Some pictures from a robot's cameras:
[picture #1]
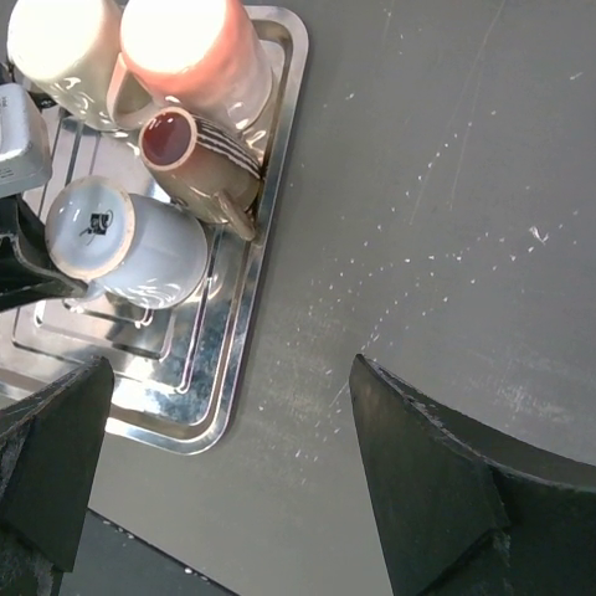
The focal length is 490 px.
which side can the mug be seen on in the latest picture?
Left.
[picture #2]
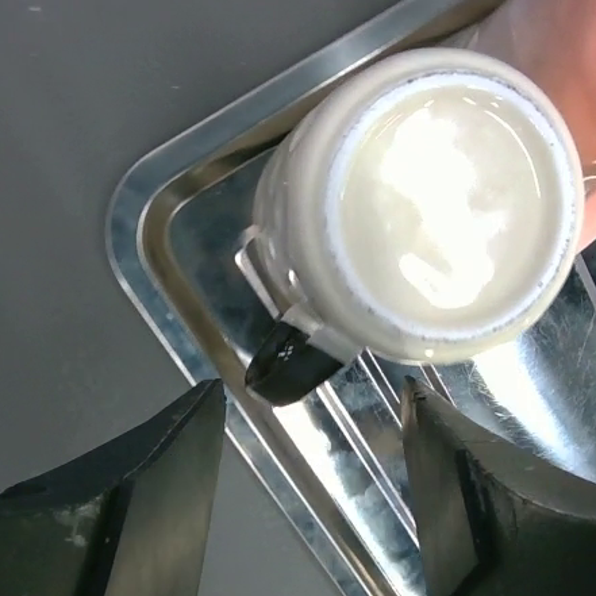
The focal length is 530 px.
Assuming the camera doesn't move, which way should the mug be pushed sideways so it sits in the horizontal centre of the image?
Left.
